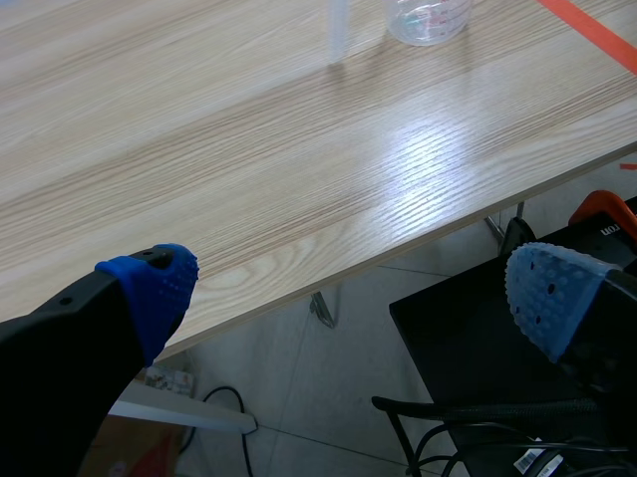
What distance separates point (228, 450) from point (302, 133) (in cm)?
85.0

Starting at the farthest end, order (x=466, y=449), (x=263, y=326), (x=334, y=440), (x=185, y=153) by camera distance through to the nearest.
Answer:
(x=263, y=326) > (x=334, y=440) > (x=466, y=449) > (x=185, y=153)

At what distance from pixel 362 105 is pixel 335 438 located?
2.586 feet

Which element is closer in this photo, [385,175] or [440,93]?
[385,175]

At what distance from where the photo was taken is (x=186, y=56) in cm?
42.0

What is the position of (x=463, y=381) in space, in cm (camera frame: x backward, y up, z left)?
(-43.7, -16.3, -16.4)

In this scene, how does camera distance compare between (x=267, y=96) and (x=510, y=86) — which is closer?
(x=510, y=86)

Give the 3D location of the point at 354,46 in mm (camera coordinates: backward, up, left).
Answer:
(-377, 185, -34)

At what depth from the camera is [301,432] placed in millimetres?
900

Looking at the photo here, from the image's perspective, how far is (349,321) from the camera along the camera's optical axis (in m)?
1.004

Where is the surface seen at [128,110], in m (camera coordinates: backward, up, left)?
(-0.395, 0.130, 0.192)

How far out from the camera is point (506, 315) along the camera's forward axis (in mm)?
455

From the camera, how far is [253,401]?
0.954 m

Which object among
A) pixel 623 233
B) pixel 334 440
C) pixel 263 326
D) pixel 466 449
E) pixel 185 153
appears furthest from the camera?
pixel 263 326

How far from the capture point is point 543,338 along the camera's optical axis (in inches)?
3.66

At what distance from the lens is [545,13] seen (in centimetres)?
35.0

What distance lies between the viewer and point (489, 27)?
13.97 inches

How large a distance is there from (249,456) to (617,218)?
860 millimetres

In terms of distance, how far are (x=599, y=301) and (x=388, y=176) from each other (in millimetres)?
226

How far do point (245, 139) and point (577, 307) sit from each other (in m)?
0.303

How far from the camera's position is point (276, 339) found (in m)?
1.017

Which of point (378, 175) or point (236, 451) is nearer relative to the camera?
point (378, 175)

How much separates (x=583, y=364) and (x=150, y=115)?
1.323 ft
